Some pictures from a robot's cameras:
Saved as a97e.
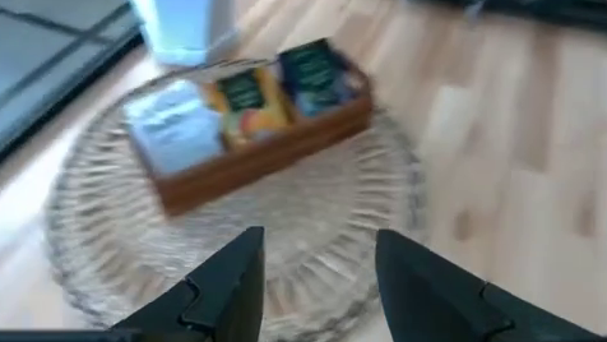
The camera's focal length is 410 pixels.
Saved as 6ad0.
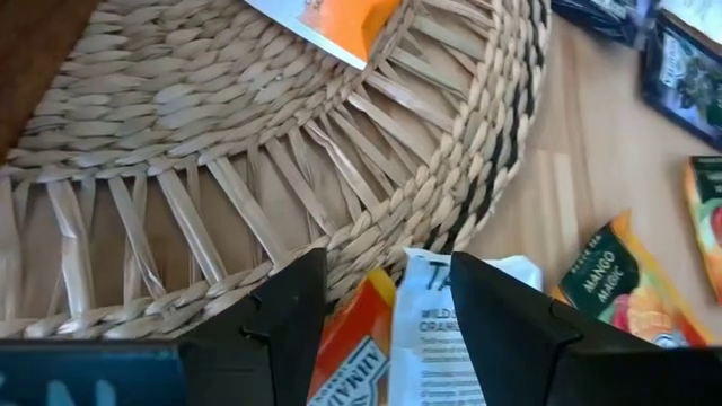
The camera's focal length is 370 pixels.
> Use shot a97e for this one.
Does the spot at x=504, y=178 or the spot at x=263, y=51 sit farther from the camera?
The spot at x=263, y=51.
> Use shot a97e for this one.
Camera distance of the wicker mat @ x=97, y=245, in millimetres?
Looks like 372mm.
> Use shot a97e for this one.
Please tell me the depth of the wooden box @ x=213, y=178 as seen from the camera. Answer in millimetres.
386mm.
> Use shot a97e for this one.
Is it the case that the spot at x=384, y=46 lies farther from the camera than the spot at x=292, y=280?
Yes
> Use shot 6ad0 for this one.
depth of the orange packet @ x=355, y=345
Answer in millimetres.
105mm from the camera.
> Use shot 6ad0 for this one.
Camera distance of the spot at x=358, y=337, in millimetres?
It's about 106mm away.
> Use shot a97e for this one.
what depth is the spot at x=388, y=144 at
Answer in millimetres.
It's 456mm away.
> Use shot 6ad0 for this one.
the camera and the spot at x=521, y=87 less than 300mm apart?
Yes
